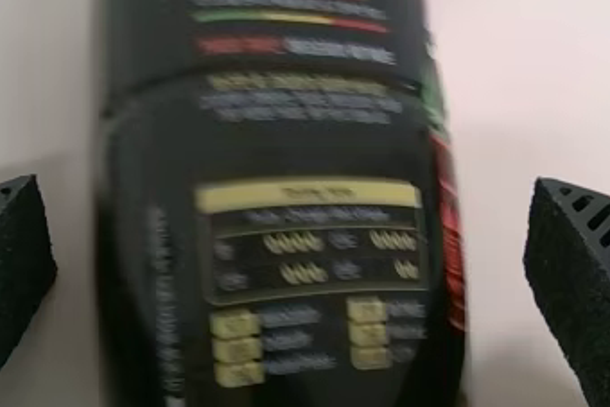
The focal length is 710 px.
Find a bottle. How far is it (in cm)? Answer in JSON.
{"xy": [277, 146], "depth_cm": 10.5}
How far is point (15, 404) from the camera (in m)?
0.142
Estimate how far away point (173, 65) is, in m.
0.108
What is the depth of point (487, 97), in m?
0.213
